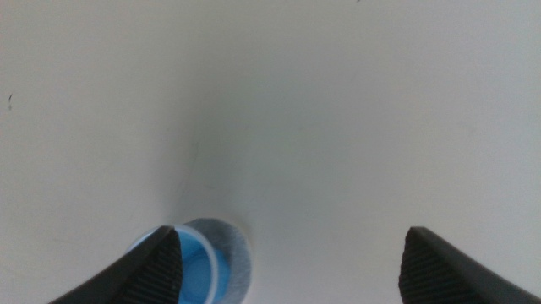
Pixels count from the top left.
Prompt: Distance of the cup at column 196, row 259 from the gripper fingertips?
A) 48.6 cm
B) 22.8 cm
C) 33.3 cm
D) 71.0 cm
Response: B) 22.8 cm

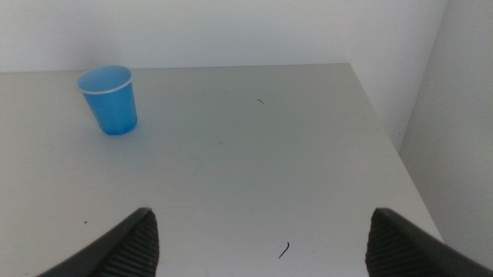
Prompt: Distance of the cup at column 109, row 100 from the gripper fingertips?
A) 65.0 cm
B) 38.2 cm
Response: B) 38.2 cm

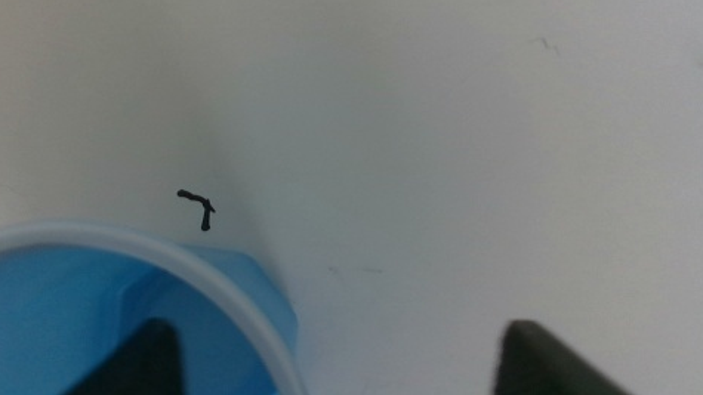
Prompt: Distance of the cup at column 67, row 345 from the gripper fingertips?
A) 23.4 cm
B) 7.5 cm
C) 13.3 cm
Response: B) 7.5 cm

